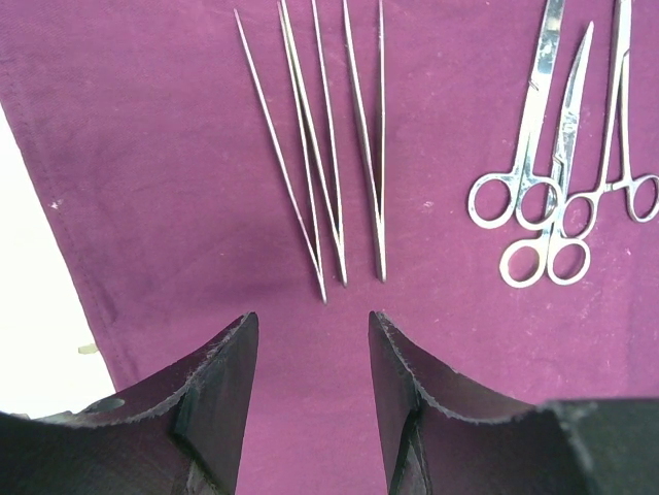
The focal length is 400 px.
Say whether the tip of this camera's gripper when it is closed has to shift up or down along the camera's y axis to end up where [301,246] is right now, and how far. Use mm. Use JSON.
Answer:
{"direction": "up", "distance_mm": 26}

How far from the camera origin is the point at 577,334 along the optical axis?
0.856ft

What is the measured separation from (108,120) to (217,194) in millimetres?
52

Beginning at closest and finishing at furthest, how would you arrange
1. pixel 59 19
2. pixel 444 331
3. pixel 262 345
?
pixel 59 19 < pixel 262 345 < pixel 444 331

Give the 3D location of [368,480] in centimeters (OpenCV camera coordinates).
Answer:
(2.0, 14.7, 25.5)

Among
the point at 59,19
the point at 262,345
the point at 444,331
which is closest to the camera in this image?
the point at 59,19

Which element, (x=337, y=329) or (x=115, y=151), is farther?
(x=337, y=329)

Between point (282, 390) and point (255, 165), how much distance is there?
12.2 centimetres

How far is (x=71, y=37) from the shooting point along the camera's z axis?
0.497ft

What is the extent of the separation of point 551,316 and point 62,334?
27.1 cm

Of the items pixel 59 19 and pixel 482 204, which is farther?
pixel 482 204

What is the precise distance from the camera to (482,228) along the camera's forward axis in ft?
0.722

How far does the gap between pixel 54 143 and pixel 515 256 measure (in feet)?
0.765

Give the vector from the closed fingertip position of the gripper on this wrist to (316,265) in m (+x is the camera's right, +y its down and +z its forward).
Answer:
(-0.001, -0.017, 0.051)

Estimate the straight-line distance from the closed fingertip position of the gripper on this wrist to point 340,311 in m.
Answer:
0.068

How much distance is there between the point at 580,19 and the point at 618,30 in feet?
0.072

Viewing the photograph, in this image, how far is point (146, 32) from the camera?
15.7 centimetres

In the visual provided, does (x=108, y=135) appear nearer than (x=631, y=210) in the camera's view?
Yes

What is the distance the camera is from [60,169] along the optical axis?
0.163 metres

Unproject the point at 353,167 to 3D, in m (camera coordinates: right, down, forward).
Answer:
(0.008, -0.040, 0.193)

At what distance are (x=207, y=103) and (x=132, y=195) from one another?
51 mm

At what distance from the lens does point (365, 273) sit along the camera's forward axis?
0.211 meters

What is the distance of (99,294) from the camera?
18.2cm

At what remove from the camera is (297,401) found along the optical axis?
225mm

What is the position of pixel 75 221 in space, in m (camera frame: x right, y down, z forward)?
(-0.112, -0.013, 0.171)

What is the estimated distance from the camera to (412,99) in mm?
190

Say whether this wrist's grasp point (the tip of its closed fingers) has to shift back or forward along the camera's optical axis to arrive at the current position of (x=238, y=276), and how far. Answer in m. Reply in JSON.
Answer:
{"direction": "forward", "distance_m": 0.047}
